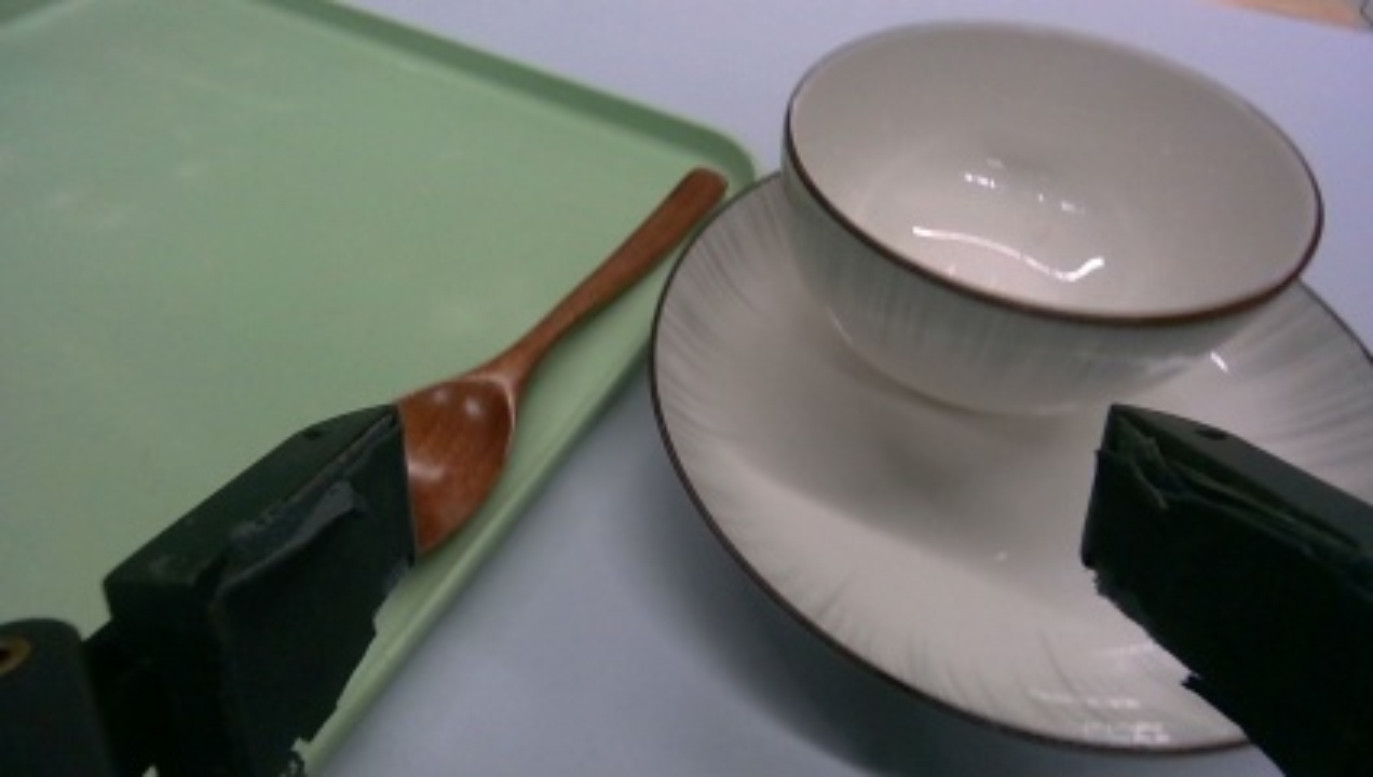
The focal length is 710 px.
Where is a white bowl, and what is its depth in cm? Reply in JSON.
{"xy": [1057, 205], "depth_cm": 19.5}
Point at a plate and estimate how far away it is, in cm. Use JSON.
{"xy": [895, 506], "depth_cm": 17.9}
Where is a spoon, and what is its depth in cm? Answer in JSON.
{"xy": [461, 412], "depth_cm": 18.7}
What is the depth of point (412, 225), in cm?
24.9
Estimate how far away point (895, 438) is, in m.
0.191
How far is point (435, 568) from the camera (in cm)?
17.4
